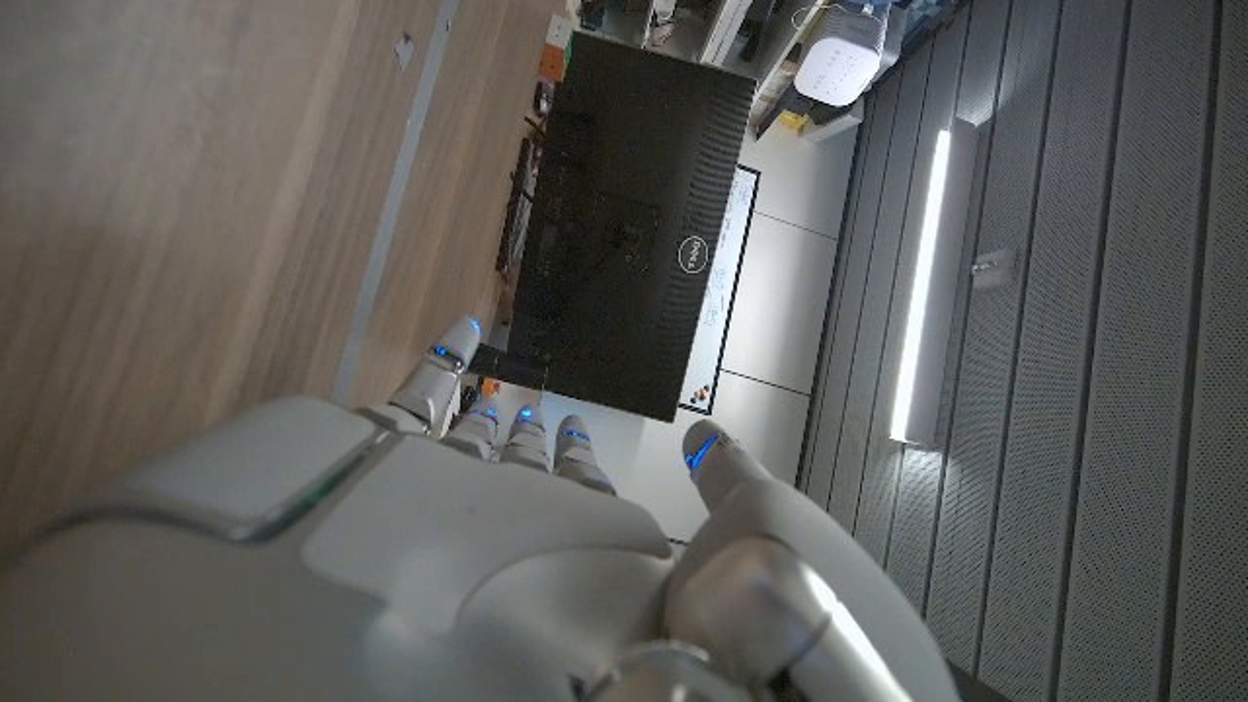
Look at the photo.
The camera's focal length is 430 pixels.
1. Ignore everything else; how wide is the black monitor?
35.0 centimetres
